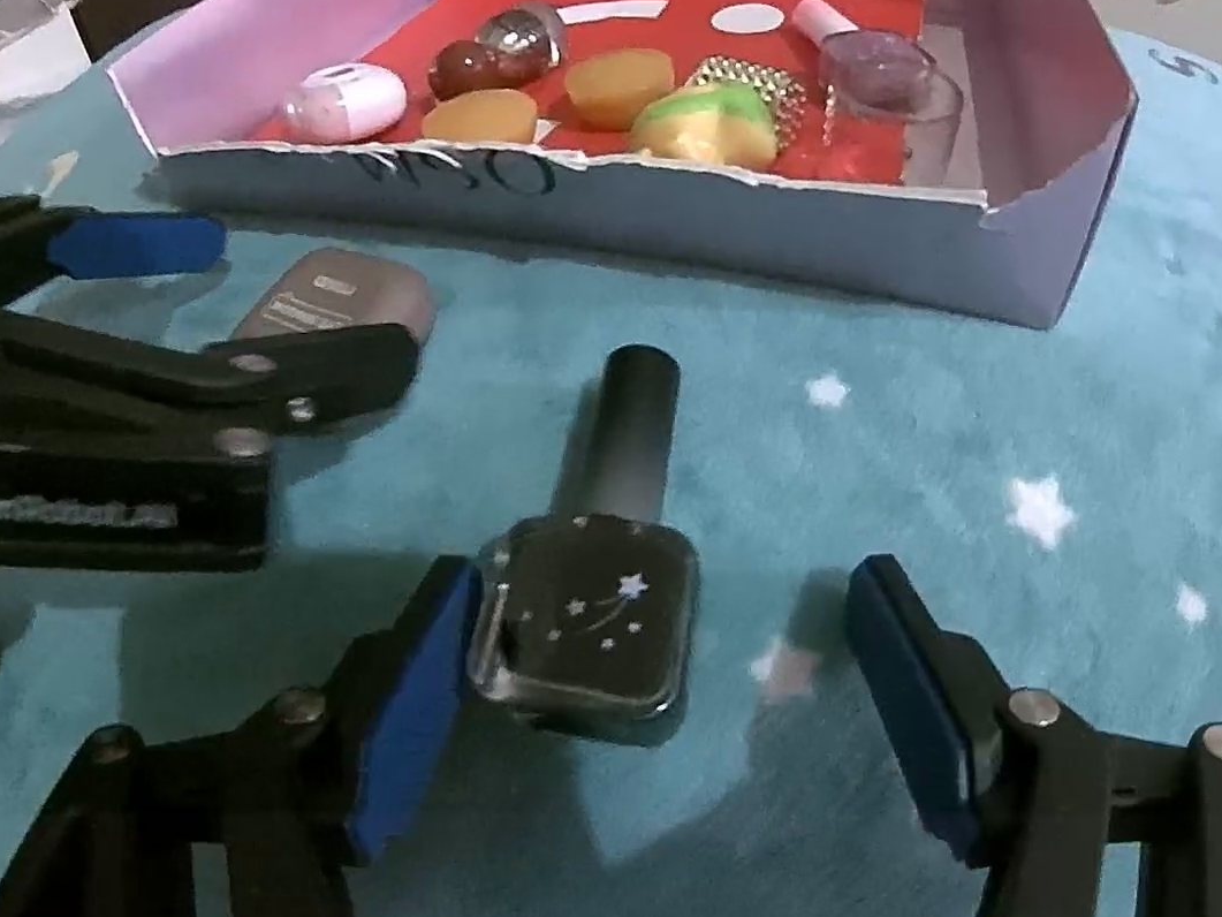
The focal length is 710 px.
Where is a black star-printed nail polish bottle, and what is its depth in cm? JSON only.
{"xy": [591, 593], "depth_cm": 10.5}
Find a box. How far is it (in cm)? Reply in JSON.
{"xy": [994, 240], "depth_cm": 13.8}
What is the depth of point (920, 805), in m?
0.073
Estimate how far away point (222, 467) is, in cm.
8.3
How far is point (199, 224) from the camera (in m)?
0.177
